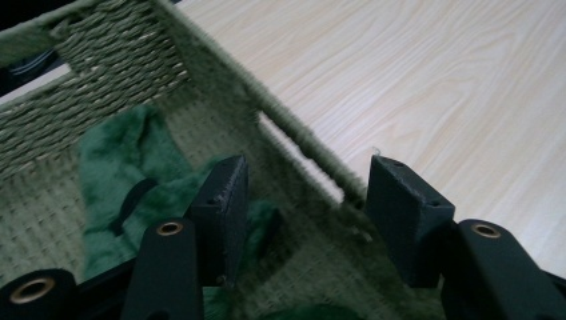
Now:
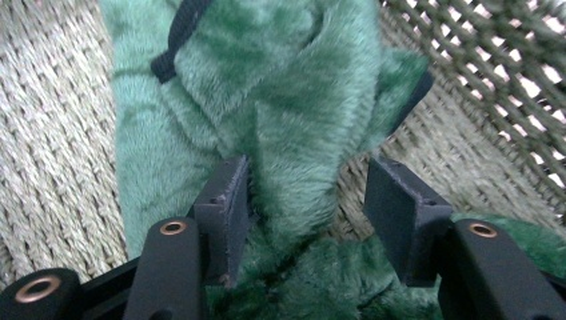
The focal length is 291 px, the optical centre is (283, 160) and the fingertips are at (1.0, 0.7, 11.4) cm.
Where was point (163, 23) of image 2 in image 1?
[120, 193]
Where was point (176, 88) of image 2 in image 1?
[124, 240]
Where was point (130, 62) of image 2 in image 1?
[96, 222]
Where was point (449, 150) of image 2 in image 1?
[311, 258]
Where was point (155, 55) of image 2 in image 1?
[113, 216]
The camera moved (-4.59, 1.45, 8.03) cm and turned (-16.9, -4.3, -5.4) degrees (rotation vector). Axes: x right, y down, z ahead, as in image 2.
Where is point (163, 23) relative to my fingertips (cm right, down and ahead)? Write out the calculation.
Same point in image 1: (120, 193)
Lens distortion: small
Corrected for the turn = (120, 193) rotated by (16.9, 4.3, 5.4) degrees = (147, 93)
Shift in y = 93 - 23 = 70 px
Pixels from centre = 93 - 160 = -67 px
Depth = (focal length × move down - pixels from centre × move ahead) / shift = (291 × 1.45 - (-67) × 8.03) / 70 = (421.95 - (-538.01)) / 70 = 959.96 / 70 = 13.7 cm
Right of the camera = (x - centre x) × depth / focal length = (163 - 283) × 13.7 / 291 = -5.6 cm
Down from the camera = (y - centre y) × depth / focal length = (23 - 160) × 13.7 / 291 = -6.4 cm
From the fingertips = (right, down, depth) - fingertips = (-5.6, -6.4, 13.7) - (1.0, 0.7, 11.4) = (-6.6, -7.1, 2.3) cm
If I closed now, would that point be between the fingertips? no
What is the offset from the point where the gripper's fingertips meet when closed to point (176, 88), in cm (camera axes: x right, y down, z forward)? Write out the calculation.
Same point in image 1: (124, 240)
Lens distortion: small
Corrected for the turn = (124, 240) rotated by (16.9, 4.3, 5.4) degrees = (153, 138)
Shift in y = 138 - 88 = 50 px
Pixels from centre = 138 - 160 = -22 px
Depth = (focal length × move down - pixels from centre × move ahead) / shift = (291 × 1.45 - (-22) × 8.03) / 50 = (421.95 - (-176.66)) / 50 = 598.61 / 50 = 12.0 cm
Right of the camera = (x - centre x) × depth / focal length = (176 - 283) × 12.0 / 291 = -4.4 cm
Down from the camera = (y - centre y) × depth / focal length = (88 - 160) × 12.0 / 291 = -3.0 cm
From the fingertips = (right, down, depth) - fingertips = (-4.4, -3.0, 12.0) - (1.0, 0.7, 11.4) = (-5.4, -3.7, 0.6) cm
If I closed now, would that point be between the fingertips? no
